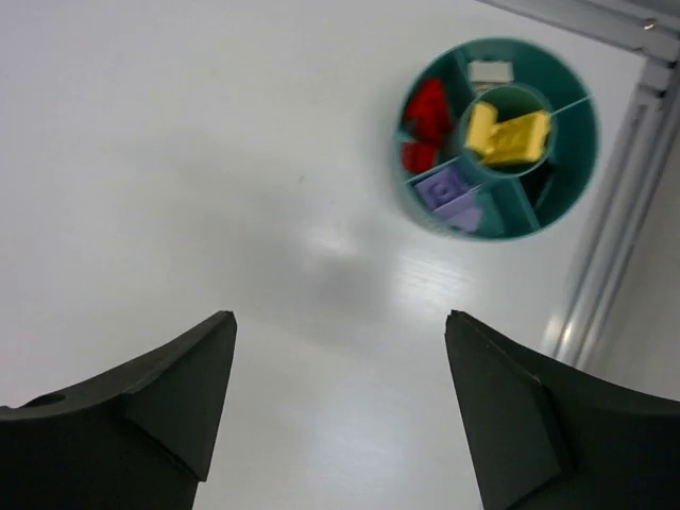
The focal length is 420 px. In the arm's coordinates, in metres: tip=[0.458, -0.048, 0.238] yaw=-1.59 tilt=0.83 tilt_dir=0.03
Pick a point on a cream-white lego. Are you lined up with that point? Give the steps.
Cream-white lego: at (490, 72)
Where the gripper would land if it went straight down: (356, 276)
Error right in the picture ≈ 0.106 m
Error up in the picture ≈ 0.162 m
Picture right, in the arm's axes = (cos(yaw), sin(yaw)) = (cos(-1.59), sin(-1.59)) = (-0.019, -1.000)
Picture up, in the arm's axes = (-sin(yaw), cos(yaw)) = (1.000, -0.019)
Move = error right · picture right + error up · picture up = 0.106 · (-0.019, -1.000) + 0.162 · (1.000, -0.019) = (0.160, -0.109) m
Goal = tip + move = (0.458, -0.048) + (0.160, -0.109) = (0.618, -0.157) m
Length of the move = √(0.160² + (-0.109)²) = 0.194 m
Lined up (within 0.02 m)? 0.194 ≥ 0.02, so no
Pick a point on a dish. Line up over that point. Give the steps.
Dish: at (574, 159)
Where the gripper would land if it went straight down: (356, 276)
Error right in the picture ≈ 0.172 m
Error up in the picture ≈ 0.095 m
Picture right, in the arm's axes = (cos(yaw), sin(yaw)) = (cos(-1.59), sin(-1.59)) = (-0.019, -1.000)
Picture up, in the arm's axes = (-sin(yaw), cos(yaw)) = (1.000, -0.019)
Move = error right · picture right + error up · picture up = 0.172 · (-0.019, -1.000) + 0.095 · (1.000, -0.019) = (0.092, -0.174) m
Goal = tip + move = (0.458, -0.048) + (0.092, -0.174) = (0.550, -0.222) m
Length of the move = √(0.092² + (-0.174)²) = 0.197 m
Lined up before the move (within 0.02 m)? 0.197 ≥ 0.02, so no
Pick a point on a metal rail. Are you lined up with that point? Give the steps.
Metal rail: at (616, 244)
Where the gripper would land if it went straight down: (356, 276)
Error right in the picture ≈ 0.253 m
Error up in the picture ≈ 0.029 m
Picture right, in the arm's axes = (cos(yaw), sin(yaw)) = (cos(-1.59), sin(-1.59)) = (-0.019, -1.000)
Picture up, in the arm's axes = (-sin(yaw), cos(yaw)) = (1.000, -0.019)
Move = error right · picture right + error up · picture up = 0.253 · (-0.019, -1.000) + 0.029 · (1.000, -0.019) = (0.024, -0.254) m
Goal = tip + move = (0.458, -0.048) + (0.024, -0.254) = (0.482, -0.302) m
Length of the move = √(0.024² + (-0.254)²) = 0.255 m
Lined up (within 0.02 m)? 0.255 ≥ 0.02, so no
